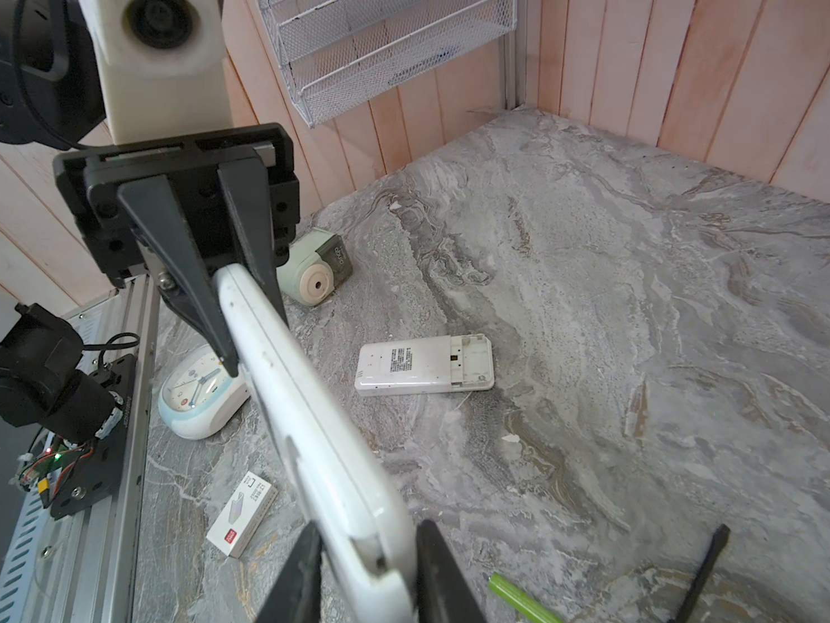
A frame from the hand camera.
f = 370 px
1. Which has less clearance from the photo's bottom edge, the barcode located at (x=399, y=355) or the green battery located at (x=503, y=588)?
The green battery
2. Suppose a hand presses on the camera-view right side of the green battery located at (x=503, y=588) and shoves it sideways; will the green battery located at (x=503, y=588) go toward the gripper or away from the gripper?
Toward the gripper
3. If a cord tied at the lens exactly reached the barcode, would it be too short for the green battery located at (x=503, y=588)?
No
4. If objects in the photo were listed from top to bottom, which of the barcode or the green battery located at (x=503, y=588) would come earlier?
The barcode
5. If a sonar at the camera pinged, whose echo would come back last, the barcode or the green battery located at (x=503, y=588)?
The barcode
